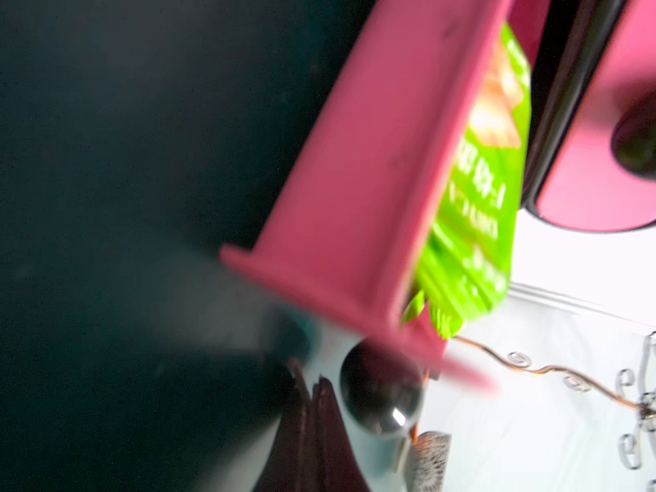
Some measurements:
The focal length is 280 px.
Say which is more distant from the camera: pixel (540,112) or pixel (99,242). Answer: Pixel (540,112).
